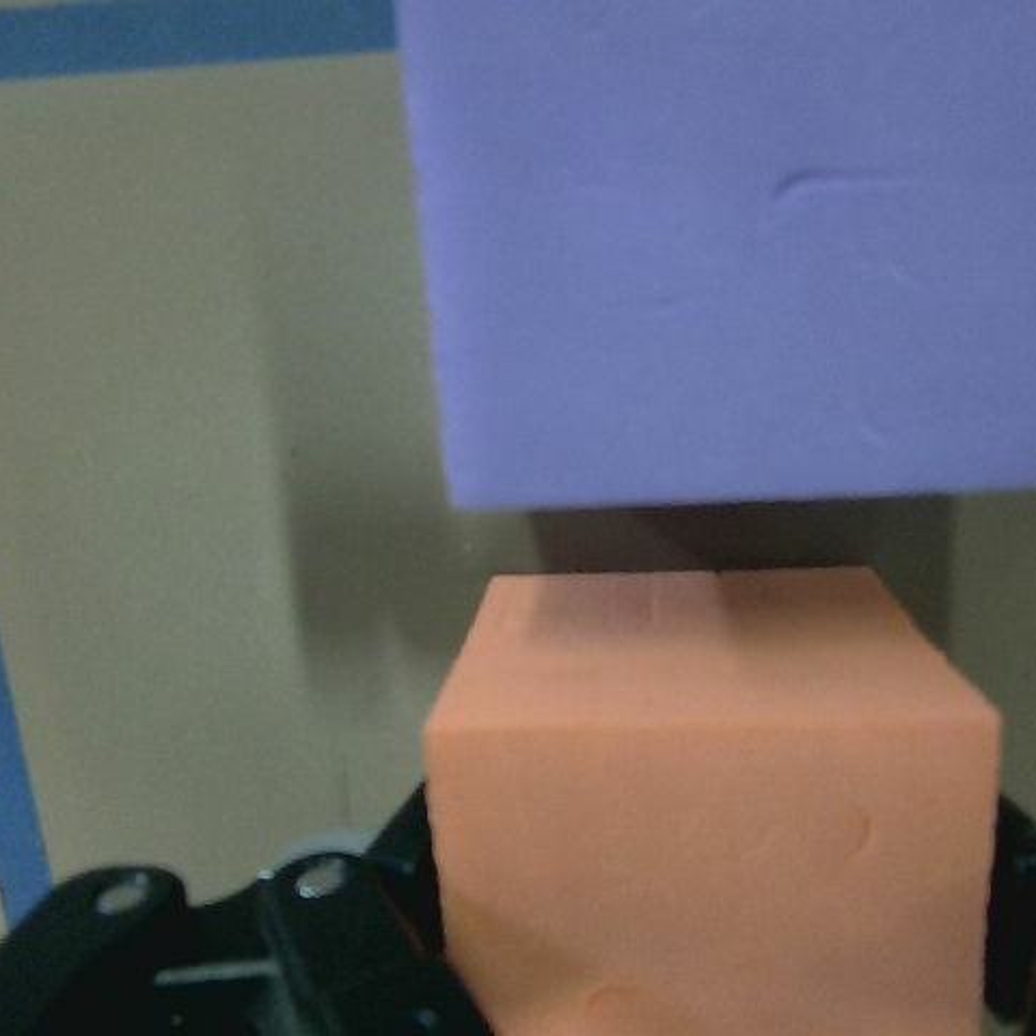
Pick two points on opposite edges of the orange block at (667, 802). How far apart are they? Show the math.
Actual size ≈ 6.2 cm
Edges: (430, 802), (993, 802)
Apparent size = 993 − 430 = 563 px
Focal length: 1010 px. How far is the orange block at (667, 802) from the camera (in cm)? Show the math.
Distance = focal length × actual size ÷ apparent size = 1010 × 6.2 ÷ 563 = 11.1 cm
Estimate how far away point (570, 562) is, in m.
0.165
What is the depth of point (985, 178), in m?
0.092
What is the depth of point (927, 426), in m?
0.097
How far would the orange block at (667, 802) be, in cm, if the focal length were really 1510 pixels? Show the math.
Distance = focal length × actual size ÷ apparent size = 1510 × 6.2 ÷ 563 = 16.6 cm
